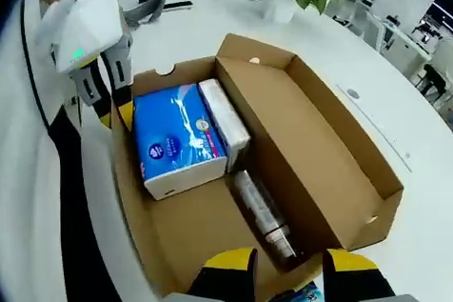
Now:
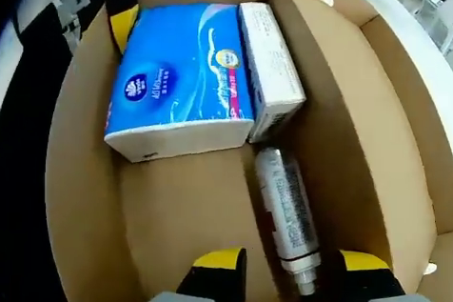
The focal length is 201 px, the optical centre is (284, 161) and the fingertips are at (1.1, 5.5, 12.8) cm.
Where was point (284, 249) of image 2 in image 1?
[263, 227]
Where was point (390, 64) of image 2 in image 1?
[310, 91]
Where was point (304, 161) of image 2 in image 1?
[261, 172]
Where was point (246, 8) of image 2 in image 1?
[203, 85]
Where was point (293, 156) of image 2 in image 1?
[255, 171]
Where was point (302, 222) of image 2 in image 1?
[269, 207]
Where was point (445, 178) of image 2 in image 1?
[375, 163]
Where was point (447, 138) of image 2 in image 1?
[368, 135]
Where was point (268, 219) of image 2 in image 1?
[250, 212]
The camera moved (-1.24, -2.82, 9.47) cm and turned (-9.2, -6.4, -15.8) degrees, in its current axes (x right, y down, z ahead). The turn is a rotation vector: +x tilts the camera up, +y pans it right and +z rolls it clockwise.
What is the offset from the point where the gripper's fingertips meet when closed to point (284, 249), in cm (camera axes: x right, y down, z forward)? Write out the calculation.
Same point in image 1: (263, 227)
Lens distortion: small
With the camera's turn undone = (263, 227) rotated by (9.2, 6.4, 15.8) degrees = (274, 188)
Shift in y = 188 - 249 = -61 px
Pixels from centre = 188 - 161 = 27 px
Depth = (focal length · move down - pixels from centre · move ahead) / shift = (201 · (-2.82) - 27 · 9.47) / (-61) = (-566.82 - 255.69) / (-61) = -822.51 / (-61) = 13.5 cm
Right of the camera ≈ 0.0 cm
Down from the camera ≈ 6.3 cm
Offset = (right, down, depth) - fingertips = (0.0, 6.3, 13.5) - (1.1, 5.5, 12.8) = (-1.1, 0.8, 0.7) cm
Between the fingers? maybe
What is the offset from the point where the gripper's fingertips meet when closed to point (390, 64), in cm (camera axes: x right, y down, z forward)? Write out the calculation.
Same point in image 1: (310, 91)
Lens distortion: too large to triangulate
Depth ≈ 20.5 cm
Right of the camera ≈ 13.3 cm
Down from the camera ≈ -12.2 cm
Offset = (right, down, depth) - fingertips = (13.3, -12.2, 20.5) - (1.1, 5.5, 12.8) = (12.2, -17.7, 7.7) cm
Between the fingers? no
